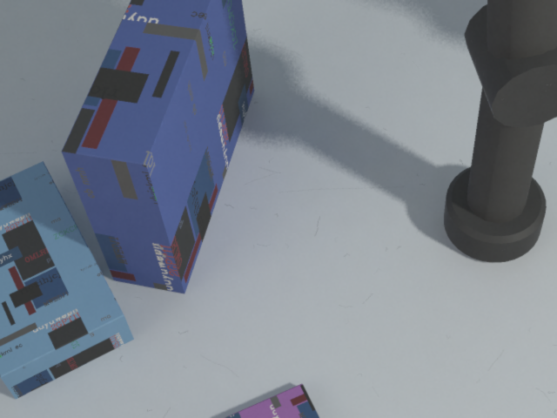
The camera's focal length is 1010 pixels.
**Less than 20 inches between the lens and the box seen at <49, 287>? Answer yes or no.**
No

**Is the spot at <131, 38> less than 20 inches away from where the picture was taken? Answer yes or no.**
No

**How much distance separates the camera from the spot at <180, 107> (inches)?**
27.2 inches

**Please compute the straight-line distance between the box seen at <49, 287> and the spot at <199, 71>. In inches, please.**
7.6 inches

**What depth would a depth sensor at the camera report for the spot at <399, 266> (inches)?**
30.6 inches

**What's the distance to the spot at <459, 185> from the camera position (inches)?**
30.5 inches

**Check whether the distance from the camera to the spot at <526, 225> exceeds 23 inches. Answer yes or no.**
Yes

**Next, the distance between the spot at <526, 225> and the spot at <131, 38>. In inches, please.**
12.5 inches

